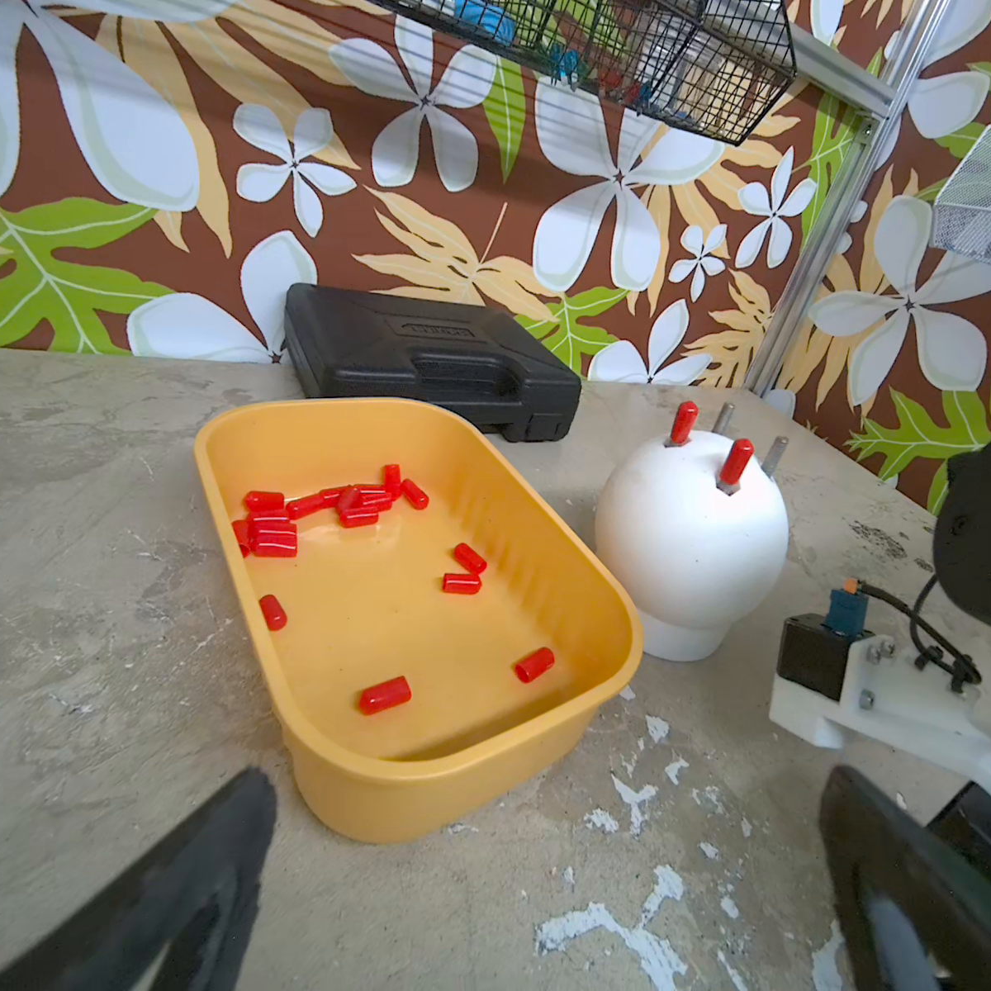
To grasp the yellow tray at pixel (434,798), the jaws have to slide left.
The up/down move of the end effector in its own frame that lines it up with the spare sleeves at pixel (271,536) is 8cm down.
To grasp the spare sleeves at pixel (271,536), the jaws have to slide left.
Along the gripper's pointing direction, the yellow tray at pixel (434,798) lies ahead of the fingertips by 7cm.
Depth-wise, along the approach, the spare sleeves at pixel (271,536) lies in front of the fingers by 21cm.
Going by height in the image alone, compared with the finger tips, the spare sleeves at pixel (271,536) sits higher.
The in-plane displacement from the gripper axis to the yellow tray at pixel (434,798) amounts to 4cm left and 9cm down.
